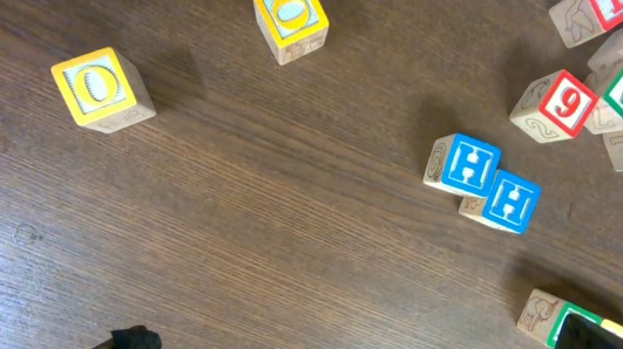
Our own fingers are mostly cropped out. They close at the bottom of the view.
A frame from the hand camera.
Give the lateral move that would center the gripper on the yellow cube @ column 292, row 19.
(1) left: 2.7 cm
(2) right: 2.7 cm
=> (1) left: 2.7 cm
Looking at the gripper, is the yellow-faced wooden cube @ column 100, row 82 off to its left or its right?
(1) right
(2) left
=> (2) left
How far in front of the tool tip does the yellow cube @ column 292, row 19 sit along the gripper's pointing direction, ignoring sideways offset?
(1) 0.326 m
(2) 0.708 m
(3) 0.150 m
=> (3) 0.150 m
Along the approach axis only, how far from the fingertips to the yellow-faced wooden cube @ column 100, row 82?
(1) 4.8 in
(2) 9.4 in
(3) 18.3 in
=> (1) 4.8 in
